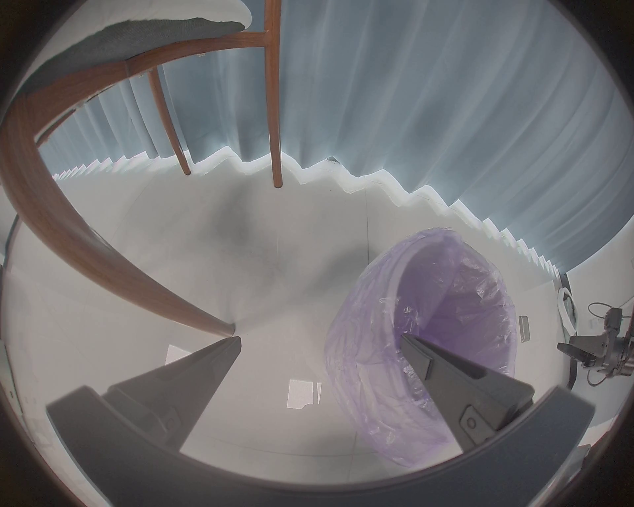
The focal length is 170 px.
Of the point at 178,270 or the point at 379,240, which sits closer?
the point at 178,270

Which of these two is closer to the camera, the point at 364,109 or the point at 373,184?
the point at 364,109

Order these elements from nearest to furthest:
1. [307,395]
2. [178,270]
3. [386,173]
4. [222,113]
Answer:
[307,395] < [178,270] < [222,113] < [386,173]

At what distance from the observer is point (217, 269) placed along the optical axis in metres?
0.375

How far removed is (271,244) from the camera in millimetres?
426

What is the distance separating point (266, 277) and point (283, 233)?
127mm

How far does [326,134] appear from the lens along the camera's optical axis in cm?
46.6

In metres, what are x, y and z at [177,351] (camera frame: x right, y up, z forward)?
(-0.302, -0.211, 0.271)

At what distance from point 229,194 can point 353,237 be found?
401 millimetres

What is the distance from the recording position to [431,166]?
1.427 ft

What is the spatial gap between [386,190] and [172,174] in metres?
0.830

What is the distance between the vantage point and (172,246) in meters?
0.379

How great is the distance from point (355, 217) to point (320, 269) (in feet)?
0.679

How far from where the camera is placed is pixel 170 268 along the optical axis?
13.83 inches

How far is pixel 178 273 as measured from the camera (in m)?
0.352

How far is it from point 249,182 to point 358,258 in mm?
425

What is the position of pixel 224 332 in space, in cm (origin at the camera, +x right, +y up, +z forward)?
(-17.2, -14.5, 27.4)

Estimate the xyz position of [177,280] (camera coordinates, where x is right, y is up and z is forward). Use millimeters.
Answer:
(-342, -65, 343)

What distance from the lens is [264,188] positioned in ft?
1.675

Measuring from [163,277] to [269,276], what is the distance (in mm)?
282

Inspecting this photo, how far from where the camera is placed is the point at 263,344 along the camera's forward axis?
0.317 meters

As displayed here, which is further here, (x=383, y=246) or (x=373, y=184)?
(x=373, y=184)

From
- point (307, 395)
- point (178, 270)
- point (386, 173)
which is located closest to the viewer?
point (307, 395)
